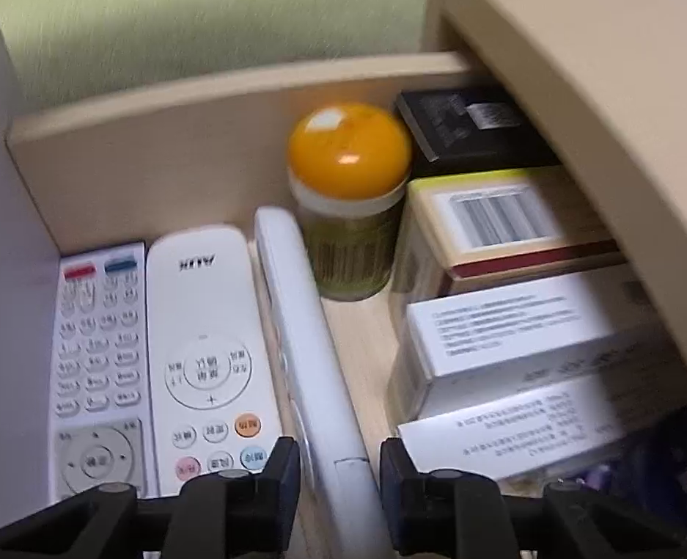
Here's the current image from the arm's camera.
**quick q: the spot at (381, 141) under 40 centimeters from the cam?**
yes

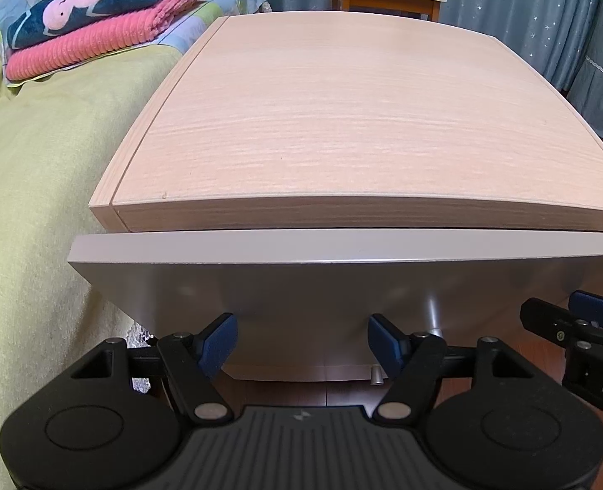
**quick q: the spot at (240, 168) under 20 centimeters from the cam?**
yes

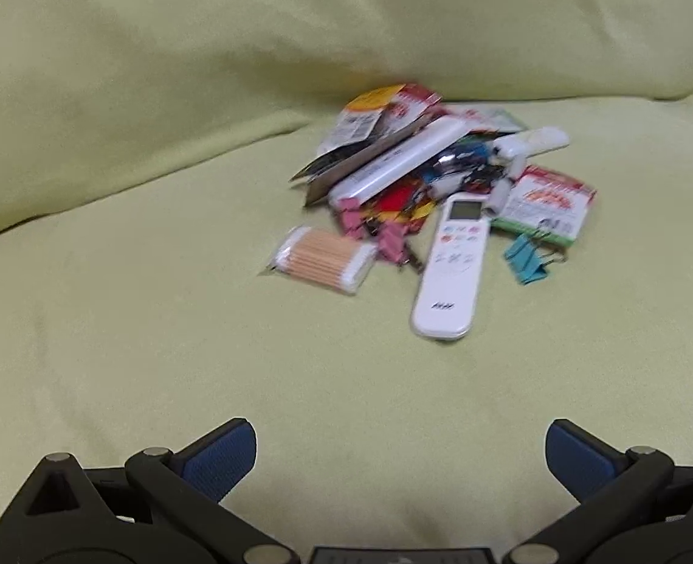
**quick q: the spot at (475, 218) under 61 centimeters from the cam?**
yes

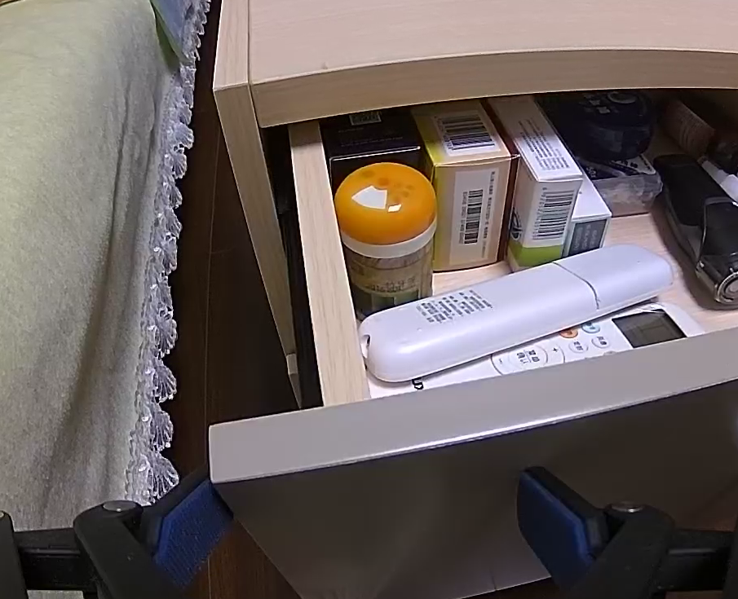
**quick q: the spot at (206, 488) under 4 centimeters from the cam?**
no

